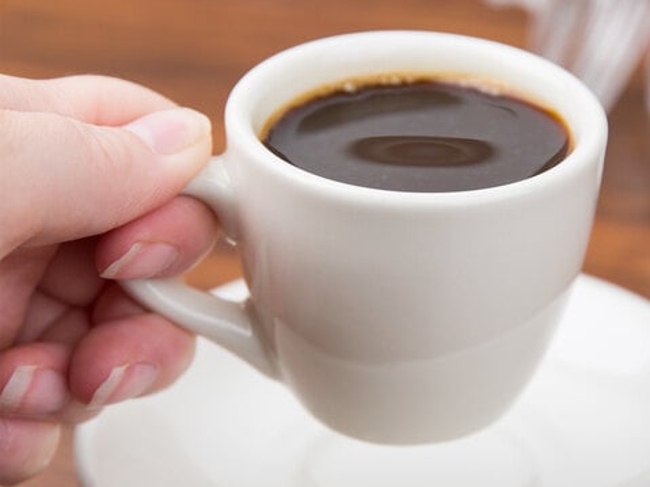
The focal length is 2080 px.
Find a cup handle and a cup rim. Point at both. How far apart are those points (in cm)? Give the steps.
Cup handle: at (202, 303), depth ≈ 37.1 cm
Cup rim: at (415, 41), depth ≈ 37.9 cm
Offset in the image plane ≈ 6.1 cm
Depth offset = 37.9 − 37.1 = 0.8 cm
Distance = √(offset in the image plane² + depth offset²) = √(6.1² + 0.8²) = 6.2 cm
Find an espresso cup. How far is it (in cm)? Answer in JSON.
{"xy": [394, 255], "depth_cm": 33.3}
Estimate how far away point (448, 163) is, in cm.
35.5
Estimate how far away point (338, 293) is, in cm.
34.3
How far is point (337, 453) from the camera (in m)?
0.389
